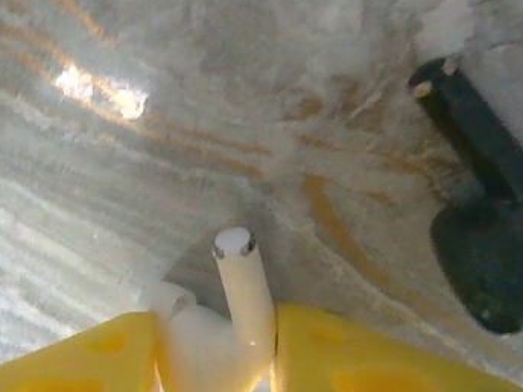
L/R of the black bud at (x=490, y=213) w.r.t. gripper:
Right.
